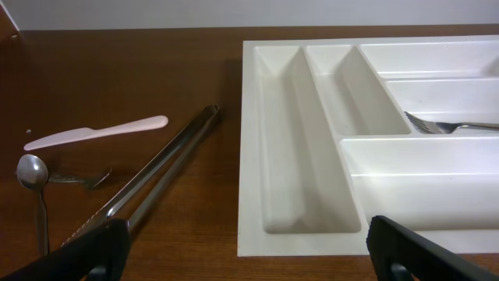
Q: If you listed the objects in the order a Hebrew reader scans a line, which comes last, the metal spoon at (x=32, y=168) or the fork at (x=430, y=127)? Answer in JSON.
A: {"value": "the metal spoon"}
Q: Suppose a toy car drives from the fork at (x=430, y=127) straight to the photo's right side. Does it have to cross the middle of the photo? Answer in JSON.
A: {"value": "no"}
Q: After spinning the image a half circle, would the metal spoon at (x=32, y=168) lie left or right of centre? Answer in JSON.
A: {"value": "right"}
